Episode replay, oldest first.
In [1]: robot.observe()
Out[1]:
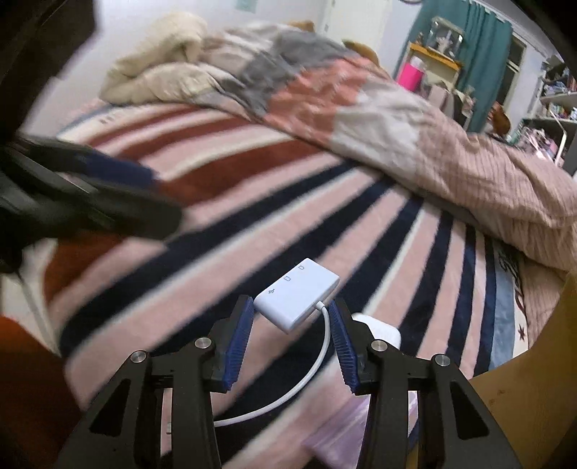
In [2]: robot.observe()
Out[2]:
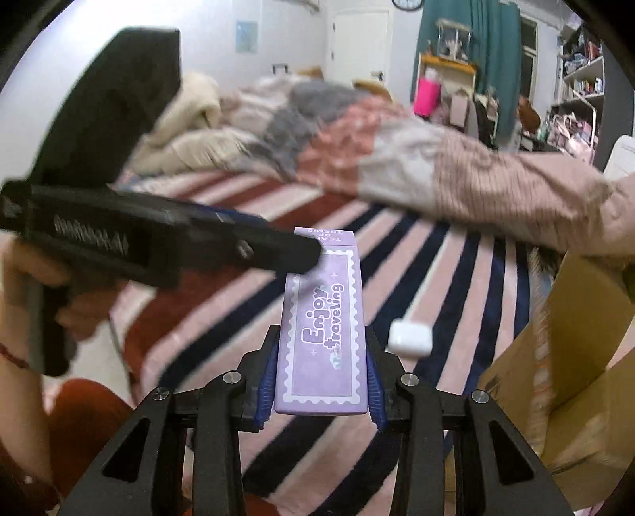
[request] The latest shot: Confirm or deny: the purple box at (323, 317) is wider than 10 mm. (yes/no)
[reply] yes
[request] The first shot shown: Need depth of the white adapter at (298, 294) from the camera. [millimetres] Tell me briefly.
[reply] Along the camera's viewing axis, the white adapter at (298, 294) is 117 mm out.
